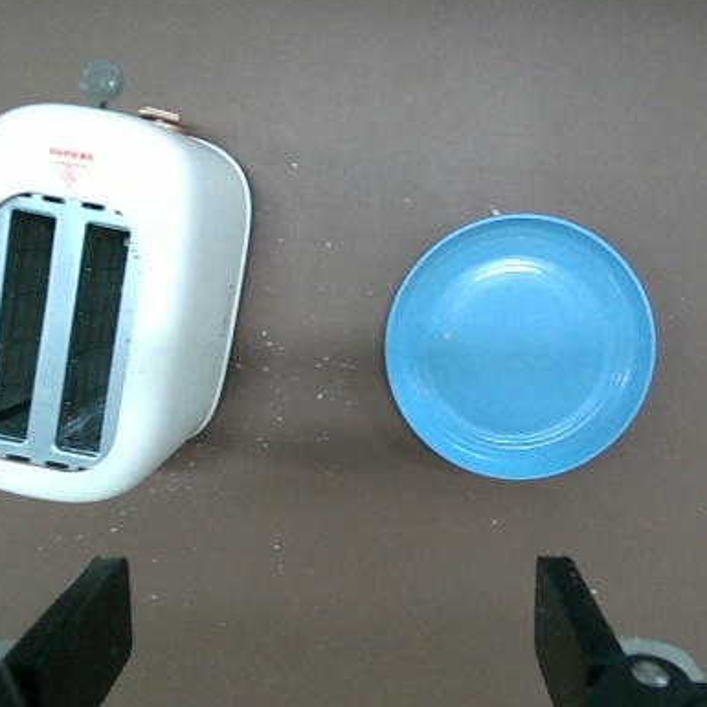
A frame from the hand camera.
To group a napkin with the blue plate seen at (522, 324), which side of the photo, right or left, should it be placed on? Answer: Right
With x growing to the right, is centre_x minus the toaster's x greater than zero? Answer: Yes
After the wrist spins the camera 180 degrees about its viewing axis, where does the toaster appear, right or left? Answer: Right
